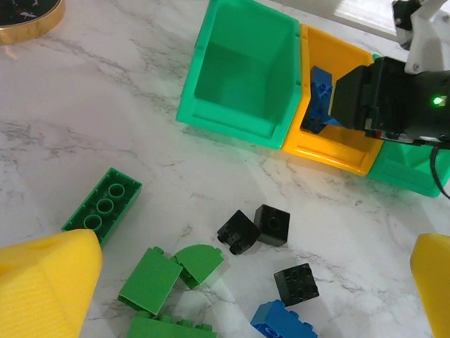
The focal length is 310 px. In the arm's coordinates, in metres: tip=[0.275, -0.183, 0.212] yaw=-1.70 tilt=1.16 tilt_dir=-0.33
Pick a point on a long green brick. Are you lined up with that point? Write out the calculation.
Long green brick: at (101, 204)
Where the gripper would land, going straight down: (159, 311)
Error right in the image ~ -0.060 m
Error up in the image ~ 0.078 m
Image right, in the arm's axes = (cos(yaw), sin(yaw)) = (cos(-1.70), sin(-1.70)) = (-0.129, -0.992)
Image up, in the arm's axes = (-sin(yaw), cos(yaw)) = (0.992, -0.129)
Move = error right * image right + error up * image up = -0.060 * (-0.129, -0.992) + 0.078 * (0.992, -0.129) = (0.085, 0.049) m
Goal = tip + move = (0.275, -0.183) + (0.085, 0.049) = (0.360, -0.134) m
Distance to move = sqrt(0.085**2 + 0.049**2) = 0.098 m
Lined up (within 0.02 m)? 0.098 >= 0.02, so no
